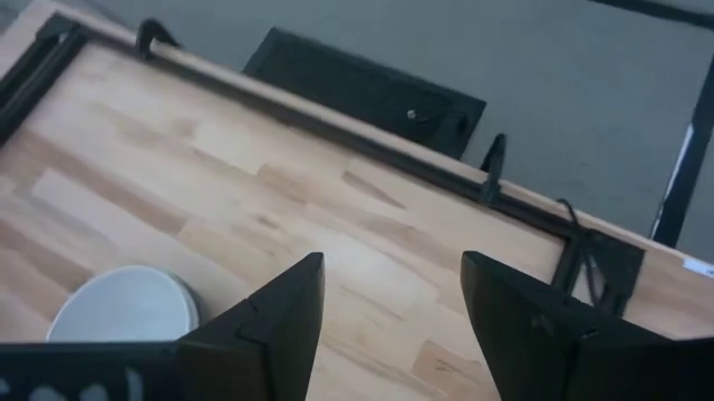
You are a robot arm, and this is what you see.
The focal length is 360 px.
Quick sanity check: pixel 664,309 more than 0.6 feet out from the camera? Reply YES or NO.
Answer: YES
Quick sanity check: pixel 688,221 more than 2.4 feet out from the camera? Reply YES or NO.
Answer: YES
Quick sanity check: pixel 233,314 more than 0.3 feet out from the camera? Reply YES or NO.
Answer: NO
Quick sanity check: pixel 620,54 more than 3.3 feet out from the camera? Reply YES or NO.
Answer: YES
